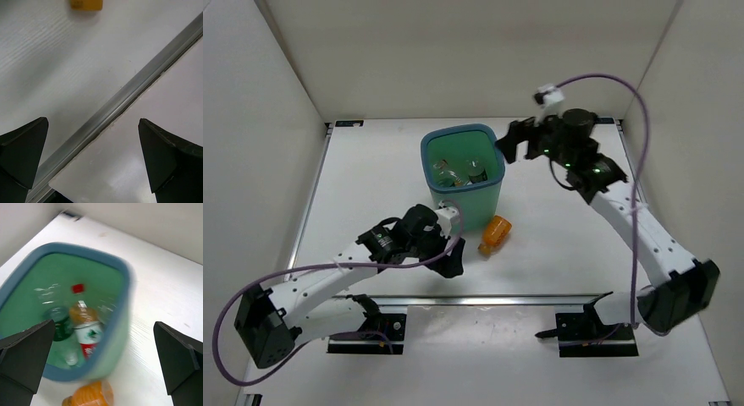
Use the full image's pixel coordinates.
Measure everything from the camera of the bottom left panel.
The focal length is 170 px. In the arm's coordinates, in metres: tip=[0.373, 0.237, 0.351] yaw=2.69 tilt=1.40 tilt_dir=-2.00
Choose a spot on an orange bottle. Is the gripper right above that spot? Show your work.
Orange bottle: pixel (89, 396)
Spot straight below the gripper: (126, 373)
Error right in the image ≈ -0.080 m
Error up in the image ≈ -0.053 m
Image right, in the arm's axes = (cos(yaw), sin(yaw)) = (cos(2.69), sin(2.69)) = (-0.900, 0.436)
Image up, in the arm's axes = (-sin(yaw), cos(yaw)) = (-0.436, -0.900)
Move = error right × image right + error up × image up = -0.080 × (-0.900, 0.436) + (-0.053) × (-0.436, -0.900) = (0.095, 0.013) m
Target = tip + move = (0.373, 0.237) + (0.095, 0.013) = (0.468, 0.250) m
Distance to move = √(0.095² + 0.013²) = 0.096 m
Lined up (within 0.02 m)? 0.096 ≥ 0.02, so no
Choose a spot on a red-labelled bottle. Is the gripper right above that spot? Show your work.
Red-labelled bottle: pixel (87, 337)
Spot straight below the gripper: (126, 373)
Error right in the image ≈ -0.082 m
Error up in the image ≈ 0.068 m
Image right, in the arm's axes = (cos(yaw), sin(yaw)) = (cos(2.69), sin(2.69)) = (-0.900, 0.436)
Image up, in the arm's axes = (-sin(yaw), cos(yaw)) = (-0.436, -0.900)
Move = error right × image right + error up × image up = -0.082 × (-0.900, 0.436) + 0.068 × (-0.436, -0.900) = (0.044, -0.097) m
Target = tip + move = (0.373, 0.237) + (0.044, -0.097) = (0.417, 0.140) m
Distance to move = √(0.044² + (-0.097)²) = 0.107 m
Lined up (within 0.02 m)? 0.107 ≥ 0.02, so no
